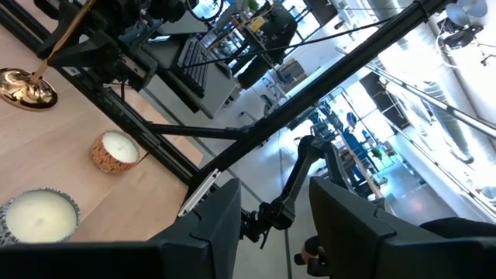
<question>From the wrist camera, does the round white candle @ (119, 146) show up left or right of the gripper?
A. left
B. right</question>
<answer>A. left</answer>
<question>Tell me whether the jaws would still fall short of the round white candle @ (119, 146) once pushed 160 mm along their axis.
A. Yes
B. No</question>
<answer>A. Yes</answer>
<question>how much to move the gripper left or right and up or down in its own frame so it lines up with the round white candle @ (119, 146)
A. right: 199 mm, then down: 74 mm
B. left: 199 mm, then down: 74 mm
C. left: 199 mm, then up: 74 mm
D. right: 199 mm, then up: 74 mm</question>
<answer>B. left: 199 mm, then down: 74 mm</answer>
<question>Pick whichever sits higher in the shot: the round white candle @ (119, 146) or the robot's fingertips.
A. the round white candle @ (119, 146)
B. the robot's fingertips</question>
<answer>A. the round white candle @ (119, 146)</answer>
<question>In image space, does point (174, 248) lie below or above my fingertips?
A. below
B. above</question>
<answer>A. below</answer>
